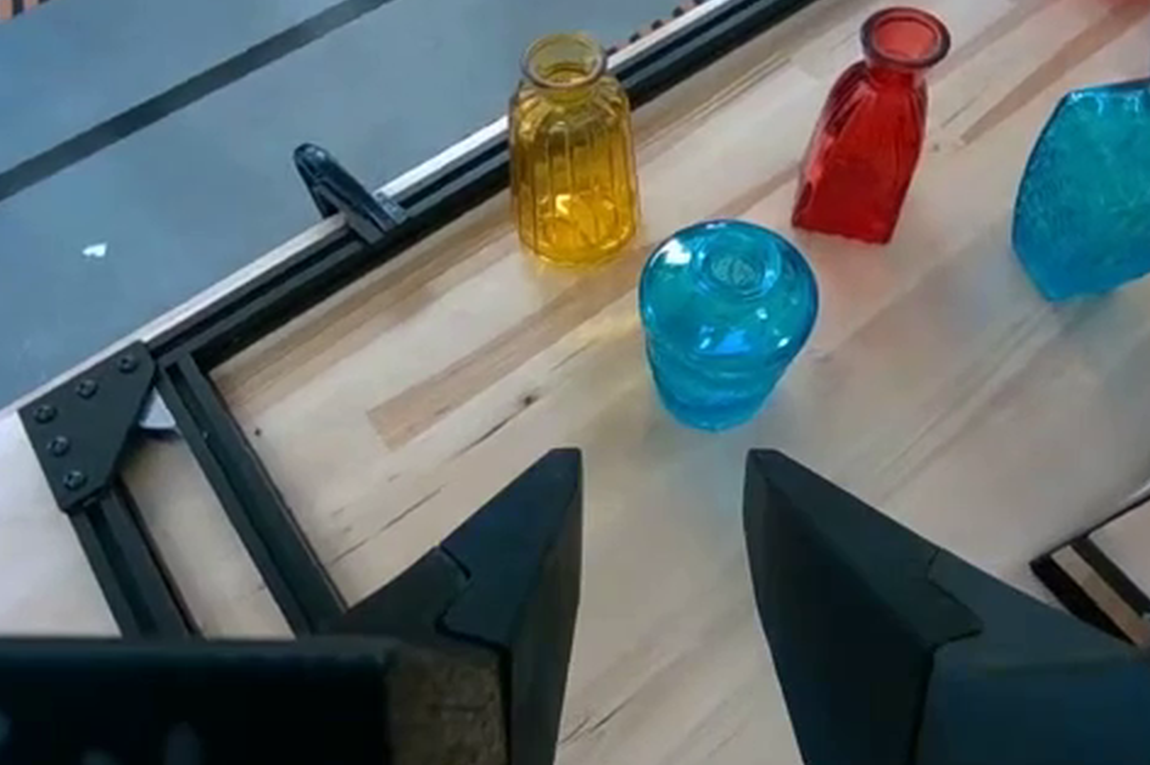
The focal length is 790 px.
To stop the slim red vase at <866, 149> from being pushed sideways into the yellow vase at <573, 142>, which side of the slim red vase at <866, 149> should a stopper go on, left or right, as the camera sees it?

left

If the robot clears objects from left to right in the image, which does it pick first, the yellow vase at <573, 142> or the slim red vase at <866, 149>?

the yellow vase

